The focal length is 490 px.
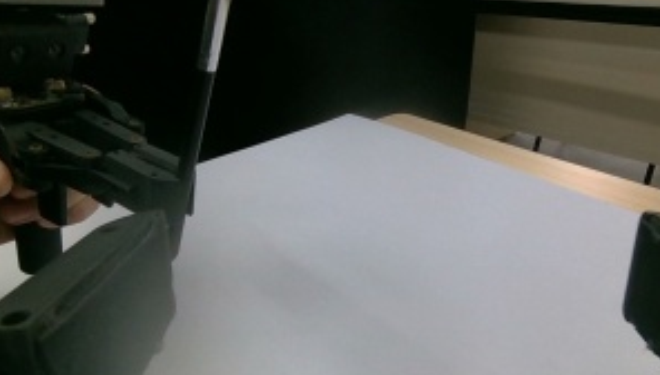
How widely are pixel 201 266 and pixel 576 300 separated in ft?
0.957

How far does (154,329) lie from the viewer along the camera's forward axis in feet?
0.274

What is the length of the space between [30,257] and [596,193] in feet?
1.650

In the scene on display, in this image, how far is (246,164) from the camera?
601 millimetres

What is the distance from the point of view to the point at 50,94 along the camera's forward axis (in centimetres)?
25.9

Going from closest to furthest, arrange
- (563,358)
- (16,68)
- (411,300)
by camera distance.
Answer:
(16,68), (563,358), (411,300)

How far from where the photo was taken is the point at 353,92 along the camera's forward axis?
1.259 meters

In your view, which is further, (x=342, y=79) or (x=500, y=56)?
(x=500, y=56)

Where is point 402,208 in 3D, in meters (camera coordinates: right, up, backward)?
(0.071, -0.021, -0.466)

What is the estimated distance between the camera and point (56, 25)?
24.4 cm

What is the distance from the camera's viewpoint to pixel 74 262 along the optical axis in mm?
72

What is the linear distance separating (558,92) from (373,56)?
28.44 inches

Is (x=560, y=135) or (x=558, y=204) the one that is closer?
(x=558, y=204)

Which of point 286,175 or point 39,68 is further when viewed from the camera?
point 286,175

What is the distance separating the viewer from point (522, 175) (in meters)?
0.506

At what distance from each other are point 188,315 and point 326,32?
942 mm

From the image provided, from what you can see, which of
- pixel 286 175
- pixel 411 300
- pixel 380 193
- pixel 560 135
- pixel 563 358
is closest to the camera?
pixel 563 358

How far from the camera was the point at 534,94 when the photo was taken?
165.7 centimetres

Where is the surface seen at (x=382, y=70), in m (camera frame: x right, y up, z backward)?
(0.142, 0.313, -1.296)

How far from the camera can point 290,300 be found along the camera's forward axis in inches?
14.23

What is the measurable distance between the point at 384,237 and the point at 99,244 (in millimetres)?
358

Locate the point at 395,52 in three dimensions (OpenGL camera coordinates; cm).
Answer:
(17.9, 36.3, -130.2)

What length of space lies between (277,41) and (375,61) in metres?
0.296
